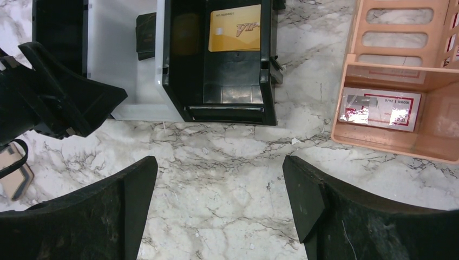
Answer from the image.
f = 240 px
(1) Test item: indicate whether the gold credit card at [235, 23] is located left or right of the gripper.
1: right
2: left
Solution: 1
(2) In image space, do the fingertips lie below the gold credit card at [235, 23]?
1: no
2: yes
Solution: 2
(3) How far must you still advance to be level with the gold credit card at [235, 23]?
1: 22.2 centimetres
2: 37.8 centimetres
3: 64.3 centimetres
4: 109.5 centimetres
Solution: 1
